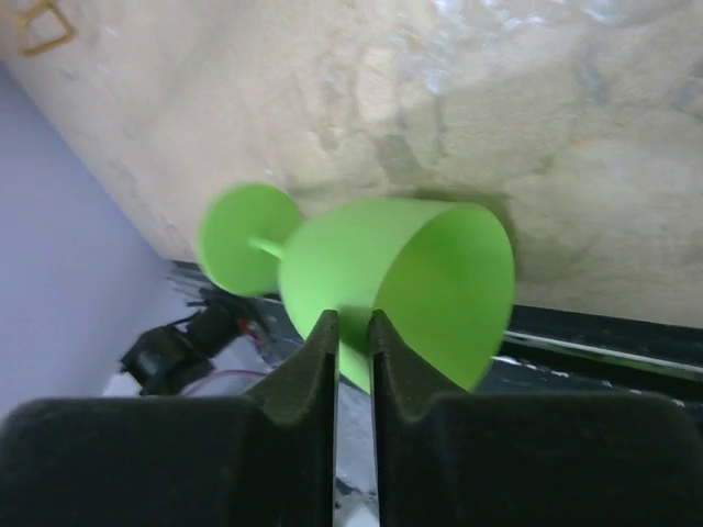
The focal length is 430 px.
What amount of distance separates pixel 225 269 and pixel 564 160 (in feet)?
0.67

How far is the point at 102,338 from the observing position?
30.57 inches

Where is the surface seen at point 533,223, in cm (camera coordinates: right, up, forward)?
(6.9, 1.8, 16.9)

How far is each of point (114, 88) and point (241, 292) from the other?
0.26 metres

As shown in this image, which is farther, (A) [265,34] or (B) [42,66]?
(B) [42,66]

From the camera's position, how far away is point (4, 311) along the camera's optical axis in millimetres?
691

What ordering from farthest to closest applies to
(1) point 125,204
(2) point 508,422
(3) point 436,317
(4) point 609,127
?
(1) point 125,204 > (3) point 436,317 > (4) point 609,127 > (2) point 508,422

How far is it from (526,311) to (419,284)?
2.11 inches

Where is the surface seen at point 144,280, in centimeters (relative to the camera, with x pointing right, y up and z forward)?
(-40.5, -2.1, 81.0)

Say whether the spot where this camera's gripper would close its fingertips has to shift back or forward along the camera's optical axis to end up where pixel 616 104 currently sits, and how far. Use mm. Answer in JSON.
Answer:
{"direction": "back", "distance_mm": 28}

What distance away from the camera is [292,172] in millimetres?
271

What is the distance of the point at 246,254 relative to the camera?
0.28 meters

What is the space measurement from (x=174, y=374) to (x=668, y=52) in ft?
1.85

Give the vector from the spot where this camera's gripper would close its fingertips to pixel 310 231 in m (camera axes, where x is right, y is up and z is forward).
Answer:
(-0.020, 0.032, 0.036)

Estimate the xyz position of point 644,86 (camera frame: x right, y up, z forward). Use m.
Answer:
(0.076, 0.049, 0.114)

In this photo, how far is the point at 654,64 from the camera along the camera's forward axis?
11.0cm

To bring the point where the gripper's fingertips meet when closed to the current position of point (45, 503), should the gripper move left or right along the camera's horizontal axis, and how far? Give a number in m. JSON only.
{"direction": "left", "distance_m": 0.021}

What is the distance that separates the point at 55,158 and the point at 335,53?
28.88 inches

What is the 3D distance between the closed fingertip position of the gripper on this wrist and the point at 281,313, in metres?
0.35

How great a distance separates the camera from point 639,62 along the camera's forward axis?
11.1 cm

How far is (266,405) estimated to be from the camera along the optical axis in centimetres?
7.0

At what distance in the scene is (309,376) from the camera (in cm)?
8.7

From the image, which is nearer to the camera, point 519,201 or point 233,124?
point 519,201

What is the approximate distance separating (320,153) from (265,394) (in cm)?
18.2

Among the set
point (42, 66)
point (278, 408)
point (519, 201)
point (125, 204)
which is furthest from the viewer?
point (125, 204)

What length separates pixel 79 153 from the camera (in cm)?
68.7

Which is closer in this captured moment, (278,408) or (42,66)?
(278,408)
